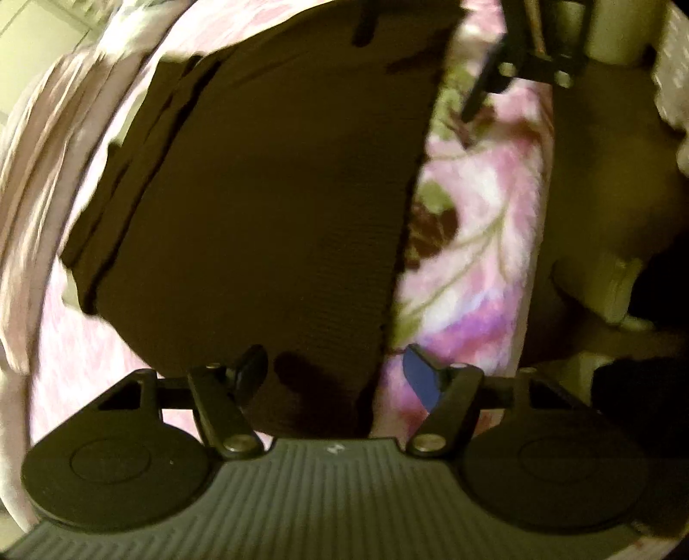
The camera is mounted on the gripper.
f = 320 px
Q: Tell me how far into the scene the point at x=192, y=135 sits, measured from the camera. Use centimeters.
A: 30.2
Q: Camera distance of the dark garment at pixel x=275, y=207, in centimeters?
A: 21.5
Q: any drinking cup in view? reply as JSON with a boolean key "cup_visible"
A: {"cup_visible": false}
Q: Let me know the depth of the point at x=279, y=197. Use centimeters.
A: 21.5
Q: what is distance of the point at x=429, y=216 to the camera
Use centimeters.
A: 17.0
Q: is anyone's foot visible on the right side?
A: Yes, there are feet in light-coloured footwear at the right.
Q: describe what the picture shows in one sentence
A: A dark brown piece of fabric, probably a garment, lies on a pink floral cover, with black gripper parts in the foreground and striped fabric at the left.
